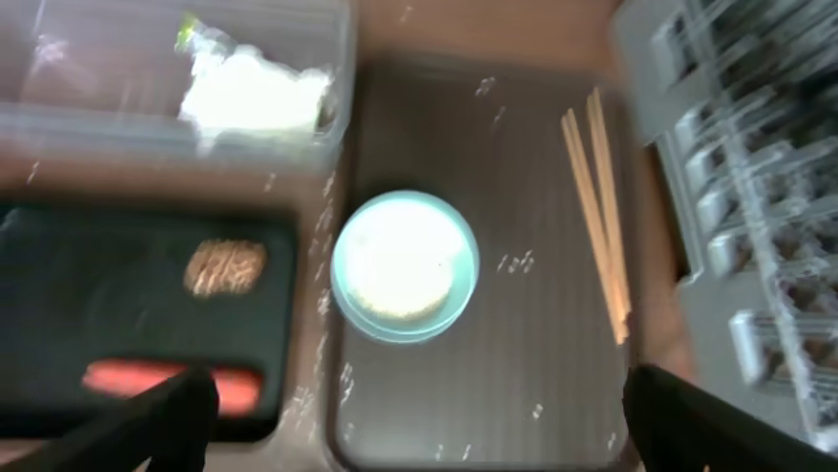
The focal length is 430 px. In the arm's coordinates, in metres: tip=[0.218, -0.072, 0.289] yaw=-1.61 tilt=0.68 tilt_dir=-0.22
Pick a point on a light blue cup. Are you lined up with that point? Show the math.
Light blue cup: at (388, 329)
Going straight down, the gripper lands at: (372, 342)
Gap right in the image ≈ 0.013 m
Gap up in the image ≈ 0.012 m
Image right, in the arm's axes = (cos(yaw), sin(yaw)) = (cos(-1.61), sin(-1.61)) = (-0.039, -0.999)
Image up, in the arm's axes = (-sin(yaw), cos(yaw)) = (0.999, -0.039)
Move = gap right × image right + gap up × image up = 0.013 × (-0.039, -0.999) + 0.012 × (0.999, -0.039) = (0.011, -0.013) m
New position = tip + move = (0.218, -0.072) + (0.011, -0.013) = (0.229, -0.085) m
Length of the move = √(0.011² + (-0.013)²) = 0.017 m
Lined up (within 0.02 m)? 0.017 < 0.02, so yes
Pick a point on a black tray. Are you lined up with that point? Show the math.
Black tray: at (97, 303)
Going straight down, the gripper lands at: (372, 342)
Gap right in the image ≈ -0.233 m
Gap up in the image ≈ 0.030 m
Image right, in the arm's axes = (cos(yaw), sin(yaw)) = (cos(-1.61), sin(-1.61)) = (-0.039, -0.999)
Image up, in the arm's axes = (-sin(yaw), cos(yaw)) = (0.999, -0.039)
Move = gap right × image right + gap up × image up = -0.233 × (-0.039, -0.999) + 0.030 × (0.999, -0.039) = (0.039, 0.232) m
New position = tip + move = (0.218, -0.072) + (0.039, 0.232) = (0.257, 0.160) m
Length of the move = √(0.039² + 0.232²) = 0.235 m
Lined up (within 0.02 m)? 0.235 ≥ 0.02, so no
